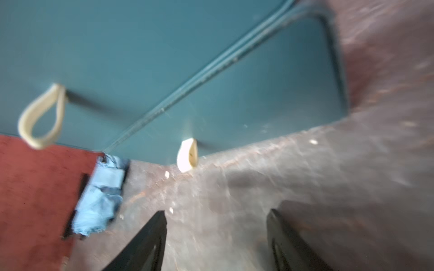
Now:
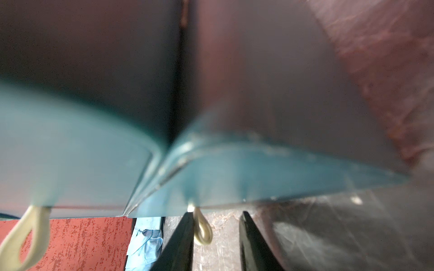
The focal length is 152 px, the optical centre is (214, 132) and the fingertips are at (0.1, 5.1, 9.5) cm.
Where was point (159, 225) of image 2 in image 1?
[119, 183]
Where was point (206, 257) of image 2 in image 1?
[178, 200]
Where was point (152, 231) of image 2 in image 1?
[111, 188]
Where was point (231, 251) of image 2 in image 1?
[206, 190]
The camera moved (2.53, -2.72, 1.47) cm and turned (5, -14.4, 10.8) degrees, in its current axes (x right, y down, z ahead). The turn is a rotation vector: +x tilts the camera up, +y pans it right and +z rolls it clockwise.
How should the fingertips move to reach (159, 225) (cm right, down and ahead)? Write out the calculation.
Same point in image 1: (119, 183)
Lens distortion: small, but non-square pixels can throw off triangulation
Depth ≈ 29.4 cm
Right of the camera ≈ -10.6 cm
Down from the camera ≈ 16.7 cm
From the fingertips = (right, down, depth) − fingertips = (-10.6, 16.7, 29.4) − (0.1, 5.1, 9.5) = (-10.7, 11.6, 19.9) cm
Would the fingertips close on that exact spot? no
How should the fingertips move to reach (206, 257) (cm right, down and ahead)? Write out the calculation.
Same point in image 1: (178, 200)
Lens distortion: small, but non-square pixels can throw off triangulation
Depth ≈ 14.9 cm
Right of the camera ≈ -0.8 cm
Down from the camera ≈ 11.4 cm
From the fingertips = (right, down, depth) − fingertips = (-0.8, 11.4, 14.9) − (0.1, 5.1, 9.5) = (-0.9, 6.3, 5.4) cm
Would the fingertips close on that exact spot? no
